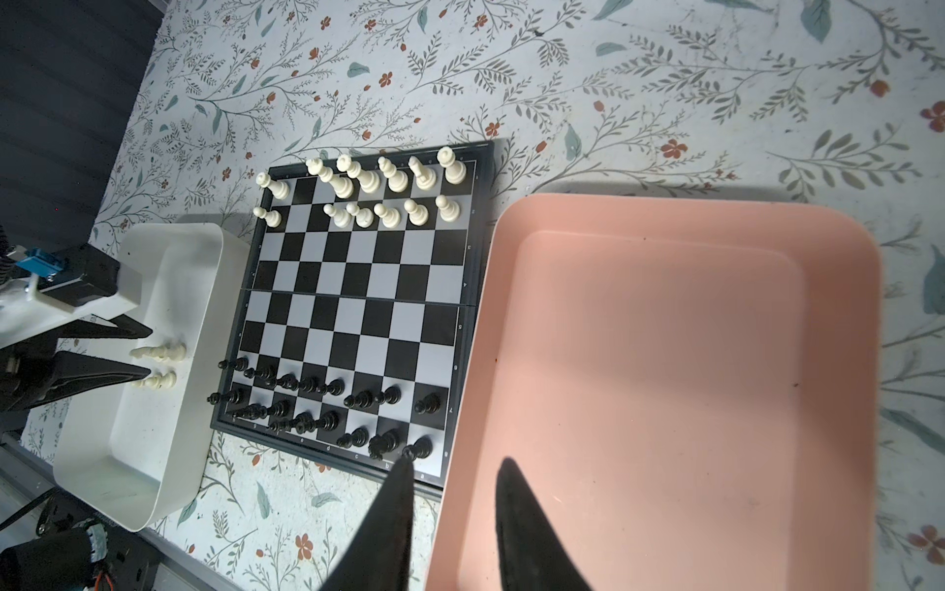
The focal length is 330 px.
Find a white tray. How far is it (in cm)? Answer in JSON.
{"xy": [136, 434], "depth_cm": 37.5}
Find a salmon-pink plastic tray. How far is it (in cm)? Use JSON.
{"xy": [671, 382], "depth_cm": 20.3}
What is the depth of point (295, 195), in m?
0.332
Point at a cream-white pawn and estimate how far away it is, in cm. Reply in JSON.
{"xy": [454, 169], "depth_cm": 25.8}
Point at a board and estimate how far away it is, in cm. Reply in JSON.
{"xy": [359, 302], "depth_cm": 27.7}
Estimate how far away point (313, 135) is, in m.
0.371
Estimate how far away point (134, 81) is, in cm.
57.8
